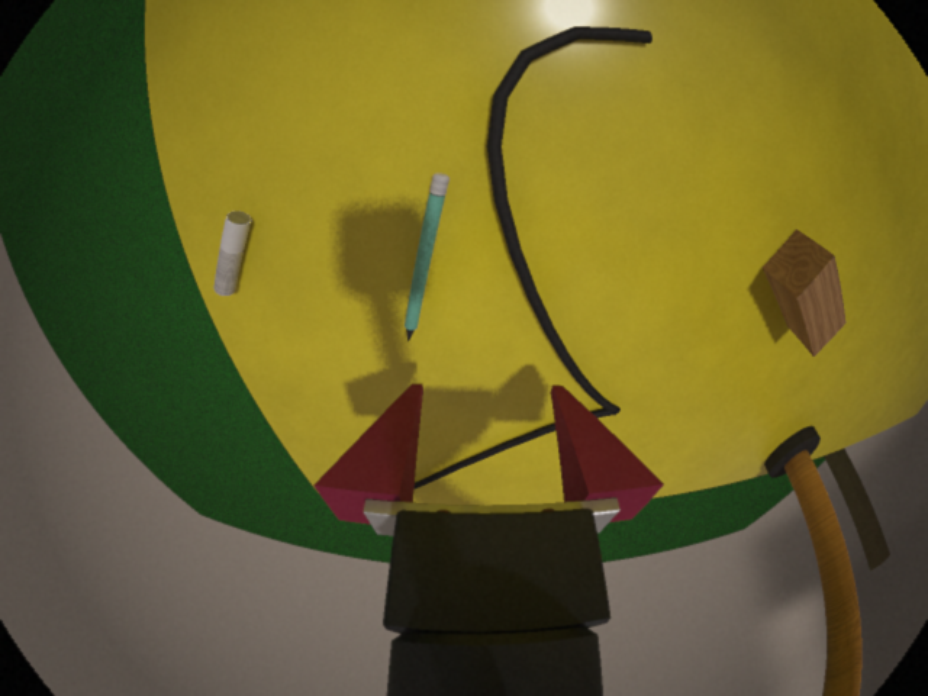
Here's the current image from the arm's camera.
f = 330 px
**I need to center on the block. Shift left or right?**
right

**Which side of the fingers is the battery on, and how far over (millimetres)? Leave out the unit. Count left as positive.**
+134

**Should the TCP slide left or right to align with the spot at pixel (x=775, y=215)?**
right

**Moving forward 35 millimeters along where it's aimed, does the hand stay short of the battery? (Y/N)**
N

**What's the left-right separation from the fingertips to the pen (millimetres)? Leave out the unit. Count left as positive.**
+30

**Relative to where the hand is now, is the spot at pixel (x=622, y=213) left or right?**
right

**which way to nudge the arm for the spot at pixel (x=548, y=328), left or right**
right

